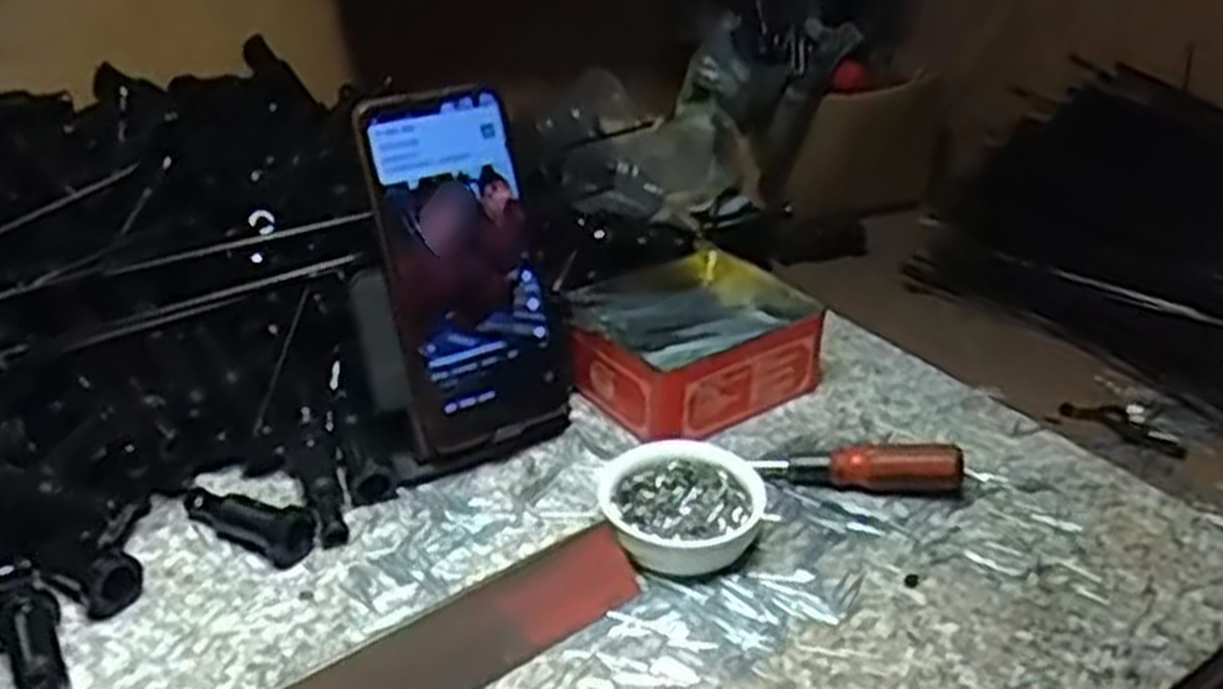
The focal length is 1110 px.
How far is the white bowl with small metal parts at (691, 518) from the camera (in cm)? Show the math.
Opposite edges: (597, 505), (767, 505)
True size parallel to the image plane ≈ 7.6 cm
Size in the image = 767 − 597 = 170 px
Distance = focal length × true size ÷ size in the image = 1110 × 7.6 ÷ 170 = 49.6 cm
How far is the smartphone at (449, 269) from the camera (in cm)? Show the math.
Opposite edges: (430, 91), (500, 441)
True size parallel to the image plane ≈ 17.3 cm
Size in the image = √((500 − 430)² + (441 − 91)²) = 357 px
Distance = focal length × true size ÷ size in the image = 1110 × 17.3 ÷ 357 = 53.8 cm
